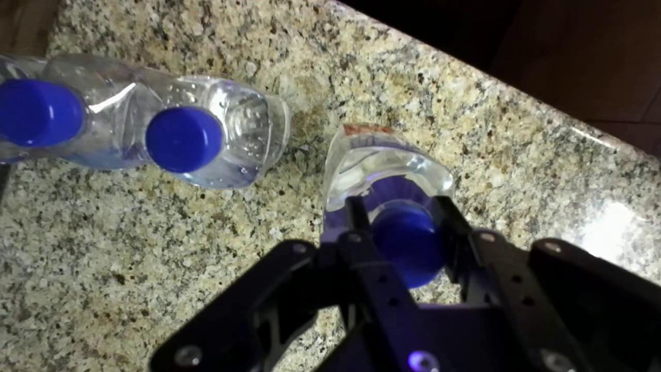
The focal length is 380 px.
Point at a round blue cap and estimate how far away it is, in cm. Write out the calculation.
Position in the image: (405, 238)
Edge pixels: (384, 209), (437, 273)
Apparent size = √((437 - 384)² + (273 - 209)²) = 83 px
Physical size ≈ 3.4 cm
Distance = focal length · physical size / apparent size = 380 · 3.4 / 83 = 15.6 cm
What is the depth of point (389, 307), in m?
0.087
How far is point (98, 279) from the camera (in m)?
0.375
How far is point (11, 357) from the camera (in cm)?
39.1
